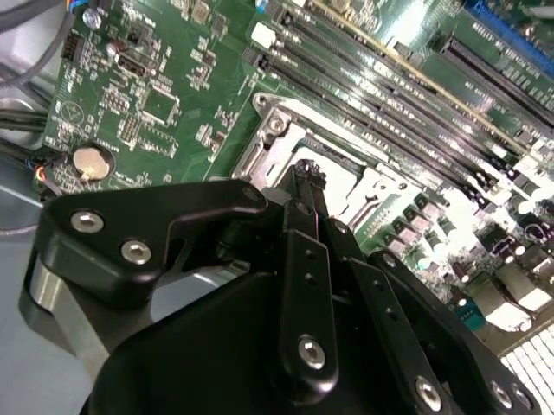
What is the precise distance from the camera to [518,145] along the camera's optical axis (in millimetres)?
175

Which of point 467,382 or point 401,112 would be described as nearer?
point 467,382

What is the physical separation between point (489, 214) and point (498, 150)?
44mm

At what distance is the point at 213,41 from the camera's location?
0.537 feet

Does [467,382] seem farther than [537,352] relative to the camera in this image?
No

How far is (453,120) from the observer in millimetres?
177

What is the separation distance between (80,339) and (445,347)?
0.089 meters

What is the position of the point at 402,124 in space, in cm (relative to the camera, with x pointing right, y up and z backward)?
(6.6, 4.3, -17.8)

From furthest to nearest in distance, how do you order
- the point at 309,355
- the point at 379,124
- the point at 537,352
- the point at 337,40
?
1. the point at 537,352
2. the point at 379,124
3. the point at 337,40
4. the point at 309,355

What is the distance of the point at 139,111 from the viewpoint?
0.598 ft

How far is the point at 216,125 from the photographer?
18.5cm

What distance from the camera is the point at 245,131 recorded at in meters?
0.186

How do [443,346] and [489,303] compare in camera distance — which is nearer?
[443,346]

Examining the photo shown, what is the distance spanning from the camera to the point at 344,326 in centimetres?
8.4

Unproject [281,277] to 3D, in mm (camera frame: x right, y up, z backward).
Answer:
(1, -17, -83)

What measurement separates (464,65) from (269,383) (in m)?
0.162

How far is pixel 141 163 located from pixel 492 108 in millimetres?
193

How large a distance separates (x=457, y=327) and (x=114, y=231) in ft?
0.307

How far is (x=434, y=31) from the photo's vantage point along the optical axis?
15.8 centimetres

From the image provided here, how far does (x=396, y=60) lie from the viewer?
163 millimetres

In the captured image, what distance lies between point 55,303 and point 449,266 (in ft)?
0.749

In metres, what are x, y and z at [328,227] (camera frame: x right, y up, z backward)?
(0.019, -0.008, -0.126)

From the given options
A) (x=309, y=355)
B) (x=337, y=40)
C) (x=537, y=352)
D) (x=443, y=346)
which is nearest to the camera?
(x=309, y=355)
